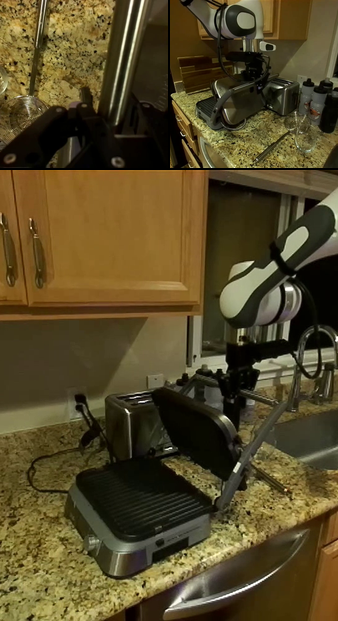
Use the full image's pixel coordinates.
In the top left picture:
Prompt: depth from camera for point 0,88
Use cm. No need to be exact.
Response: Maybe 40 centimetres.

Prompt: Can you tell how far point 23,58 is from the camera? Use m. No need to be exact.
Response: It's roughly 0.40 metres from the lens.

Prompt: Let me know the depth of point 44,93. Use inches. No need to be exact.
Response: Roughly 17 inches.

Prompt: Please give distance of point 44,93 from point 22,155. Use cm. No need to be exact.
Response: 37 centimetres

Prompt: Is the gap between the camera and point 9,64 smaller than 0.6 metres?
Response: Yes

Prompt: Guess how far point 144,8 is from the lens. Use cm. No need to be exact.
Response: Maybe 9 centimetres.

